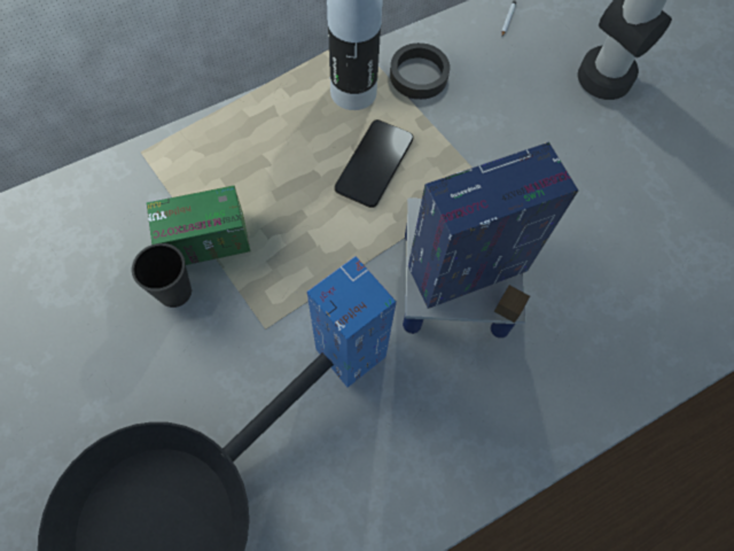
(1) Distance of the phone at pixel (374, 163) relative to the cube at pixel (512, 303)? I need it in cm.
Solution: 33.0 centimetres
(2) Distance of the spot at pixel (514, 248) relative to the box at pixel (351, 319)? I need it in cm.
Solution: 21.1 centimetres
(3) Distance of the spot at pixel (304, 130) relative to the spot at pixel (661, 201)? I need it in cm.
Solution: 56.4 centimetres
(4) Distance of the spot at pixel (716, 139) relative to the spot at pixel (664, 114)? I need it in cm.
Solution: 8.9 centimetres
